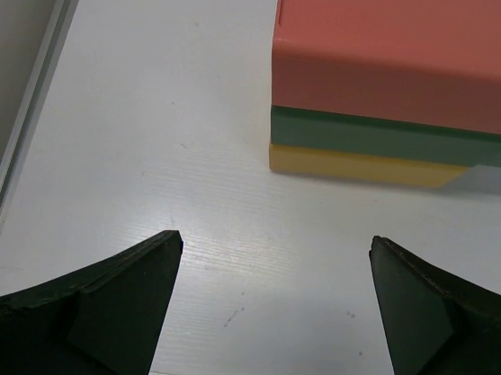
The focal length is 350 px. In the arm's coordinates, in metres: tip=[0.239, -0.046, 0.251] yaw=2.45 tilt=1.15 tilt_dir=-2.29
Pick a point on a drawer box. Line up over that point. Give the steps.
Drawer box: at (414, 65)
Going straight down, the gripper lands at: (265, 277)
Gap right in the image ≈ 0.078 m
Gap up in the image ≈ 0.108 m
Image right, in the arm's axes = (cos(yaw), sin(yaw)) = (cos(2.45), sin(2.45)) = (-0.770, 0.638)
Image up, in the arm's axes = (-sin(yaw), cos(yaw)) = (-0.638, -0.770)
Move = gap right × image right + gap up × image up = 0.078 × (-0.770, 0.638) + 0.108 × (-0.638, -0.770) = (-0.129, -0.033) m
Goal = tip + move = (0.239, -0.046) + (-0.129, -0.033) = (0.110, -0.079) m
Distance to move = √((-0.129)² + (-0.033)²) = 0.133 m
Already lined up (within 0.02 m)? 0.133 ≥ 0.02, so no
